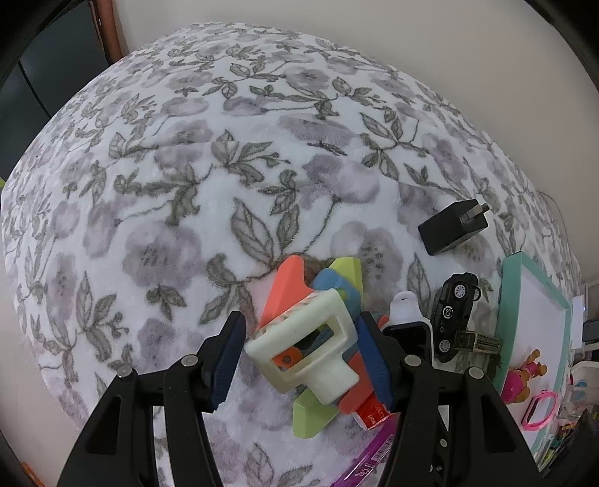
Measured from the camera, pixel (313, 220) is 17.8 centimetres away.
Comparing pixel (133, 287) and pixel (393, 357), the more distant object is pixel (133, 287).
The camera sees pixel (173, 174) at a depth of 17.8 centimetres.
